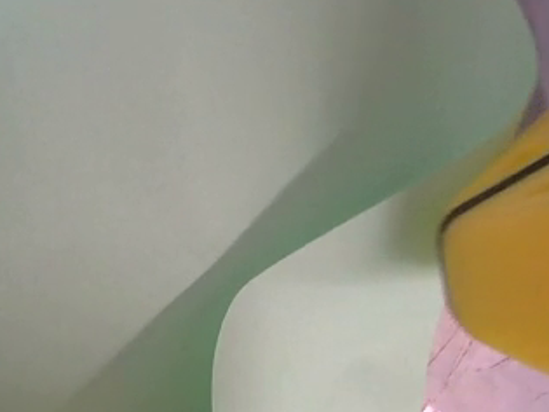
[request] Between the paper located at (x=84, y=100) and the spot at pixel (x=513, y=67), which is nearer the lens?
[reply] The paper located at (x=84, y=100).
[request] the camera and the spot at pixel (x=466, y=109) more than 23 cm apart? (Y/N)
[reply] N.
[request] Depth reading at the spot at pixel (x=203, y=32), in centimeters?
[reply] About 8.7 cm.
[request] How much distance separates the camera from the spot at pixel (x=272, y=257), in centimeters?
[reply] About 9.5 cm.
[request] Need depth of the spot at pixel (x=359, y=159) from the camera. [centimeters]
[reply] About 10.3 cm.
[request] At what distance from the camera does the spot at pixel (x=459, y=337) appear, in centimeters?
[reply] About 12.0 cm.
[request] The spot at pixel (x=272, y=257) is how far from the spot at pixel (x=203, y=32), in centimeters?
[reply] About 3.1 cm.
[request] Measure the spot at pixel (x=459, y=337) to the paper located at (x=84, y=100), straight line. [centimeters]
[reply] About 7.6 cm.
